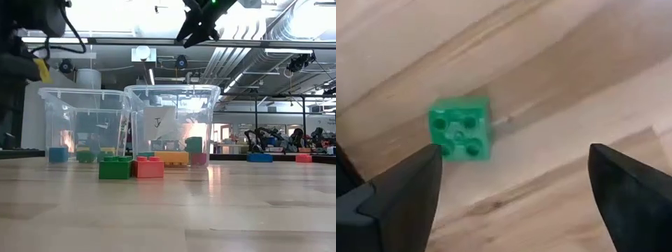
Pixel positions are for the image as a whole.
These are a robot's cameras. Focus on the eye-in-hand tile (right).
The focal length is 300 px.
Q: How much more must the gripper move forward for its fingers to be level with the small green studded plastic brick near (460, 126)?
A: ~52 mm
